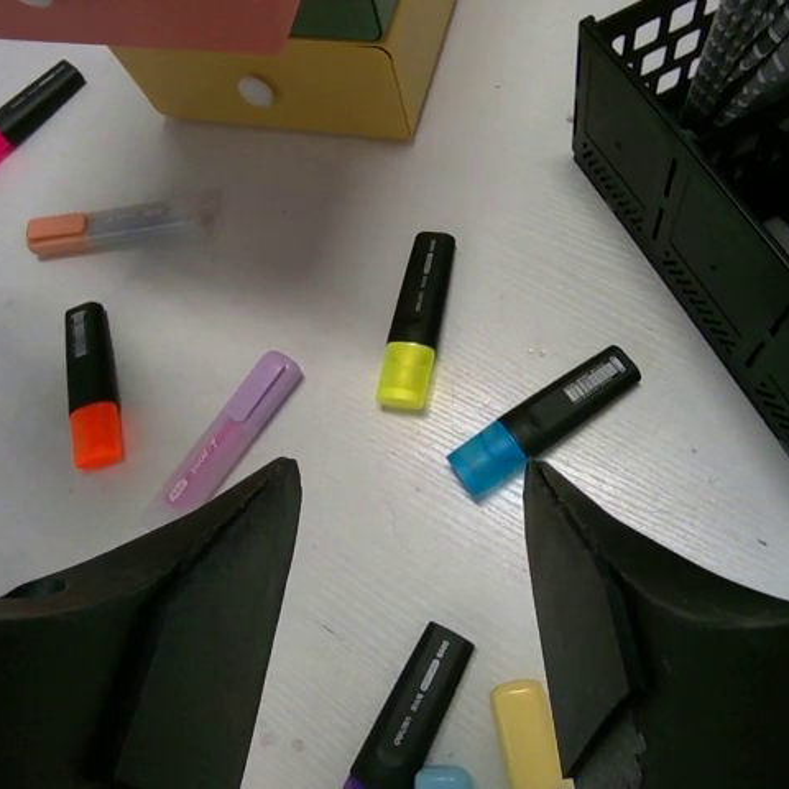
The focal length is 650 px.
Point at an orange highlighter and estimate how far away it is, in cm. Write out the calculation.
Location: (96, 423)
Edges: (68, 388), (115, 384)
Span in the image = sqrt((115 - 68)^2 + (388 - 384)^2) = 47 px
Physical span: about 2.6 cm
Depth = focal length * physical span / span in the image = 650 * 2.6 / 47 = 36.0 cm
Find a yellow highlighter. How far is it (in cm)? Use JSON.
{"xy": [530, 760], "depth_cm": 26.9}
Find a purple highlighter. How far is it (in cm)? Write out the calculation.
Location: (275, 377)
Edges: (206, 432), (240, 458)
Span in the image = sqrt((240 - 206)^2 + (458 - 432)^2) = 43 px
Physical span: about 2.3 cm
Depth = focal length * physical span / span in the image = 650 * 2.3 / 43 = 34.8 cm
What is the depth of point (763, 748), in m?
0.05
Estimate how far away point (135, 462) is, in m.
0.36
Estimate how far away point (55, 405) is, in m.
0.38
